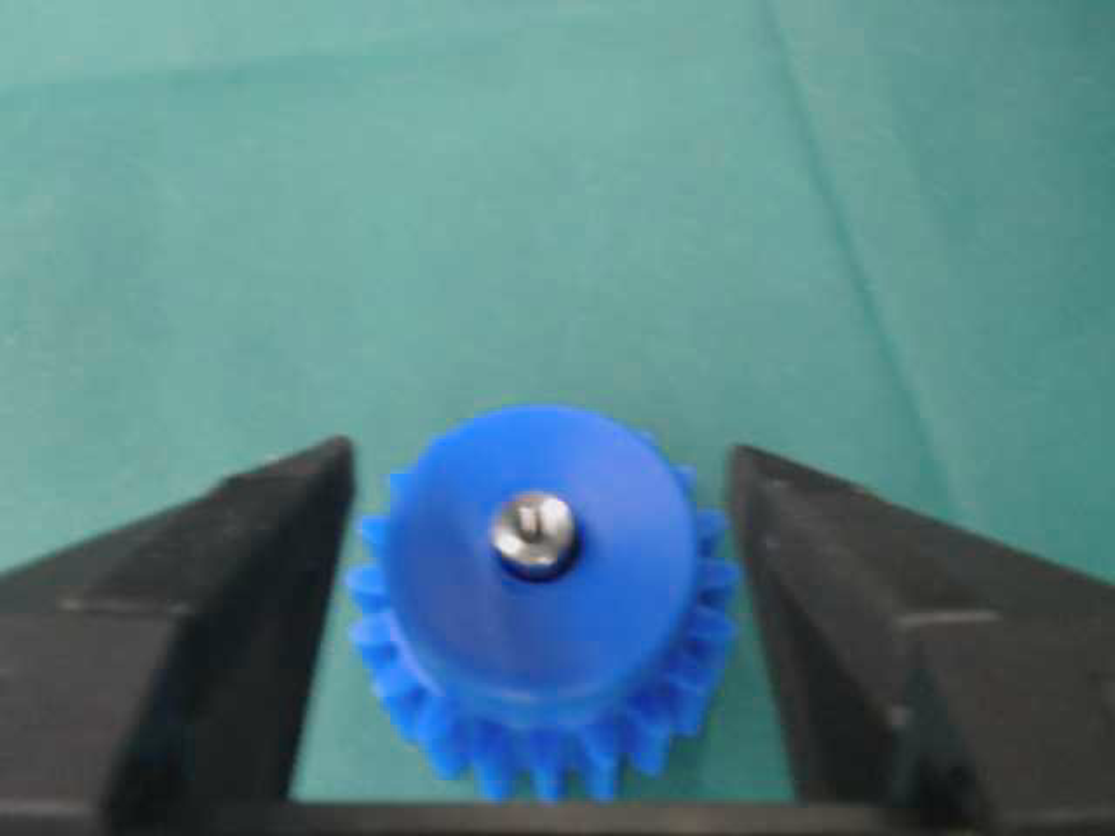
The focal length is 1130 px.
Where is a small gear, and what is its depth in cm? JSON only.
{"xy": [544, 634], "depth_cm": 16.6}
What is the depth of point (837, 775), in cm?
12.5
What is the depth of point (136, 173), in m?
0.268
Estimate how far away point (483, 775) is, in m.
0.185
